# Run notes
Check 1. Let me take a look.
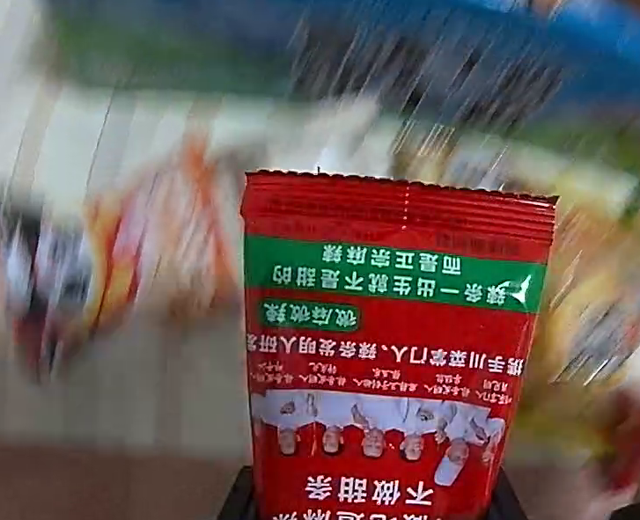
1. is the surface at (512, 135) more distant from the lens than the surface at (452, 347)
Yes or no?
yes
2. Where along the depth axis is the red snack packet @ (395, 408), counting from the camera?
91 mm
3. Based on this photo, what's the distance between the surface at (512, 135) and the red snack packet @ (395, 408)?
193 mm
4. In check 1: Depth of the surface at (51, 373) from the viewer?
199 mm
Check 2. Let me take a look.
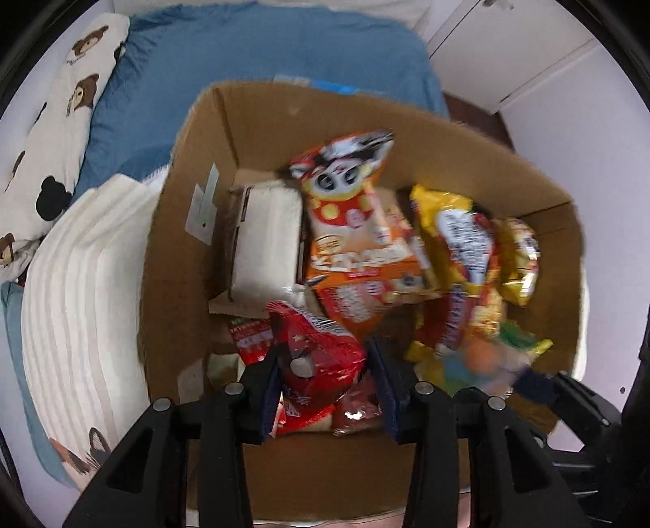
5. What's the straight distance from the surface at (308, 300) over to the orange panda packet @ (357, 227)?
68 mm
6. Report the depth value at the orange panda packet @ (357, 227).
155 mm
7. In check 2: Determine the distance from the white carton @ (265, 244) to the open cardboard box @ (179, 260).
61 mm
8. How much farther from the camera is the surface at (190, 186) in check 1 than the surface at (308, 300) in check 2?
37 mm
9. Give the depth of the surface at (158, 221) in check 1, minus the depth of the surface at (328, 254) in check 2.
50 mm
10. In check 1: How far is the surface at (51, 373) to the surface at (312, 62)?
165 mm
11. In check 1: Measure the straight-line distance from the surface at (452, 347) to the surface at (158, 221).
161 mm
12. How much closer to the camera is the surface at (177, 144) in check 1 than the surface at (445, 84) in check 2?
1018 mm
